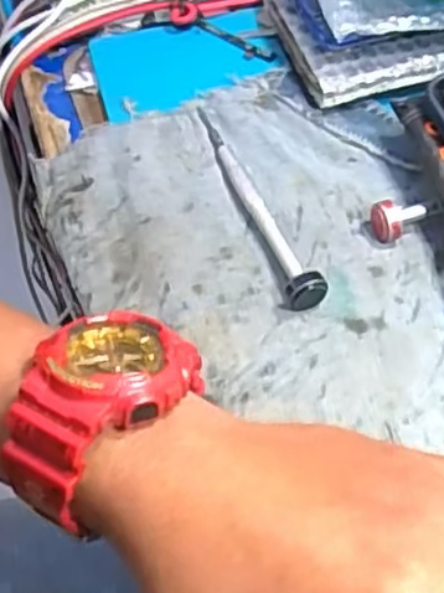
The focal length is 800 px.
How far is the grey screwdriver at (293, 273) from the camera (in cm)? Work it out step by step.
Opposite edges: (202, 109), (304, 311)
Actual size across the line of sight ≈ 10.1 cm
Size in pixels = sqrt((304 - 202)^2 + (311 - 109)^2) = 226 px
Depth = focal length * actual size / size in pixels = 800 * 10.1 / 226 = 35.8 cm
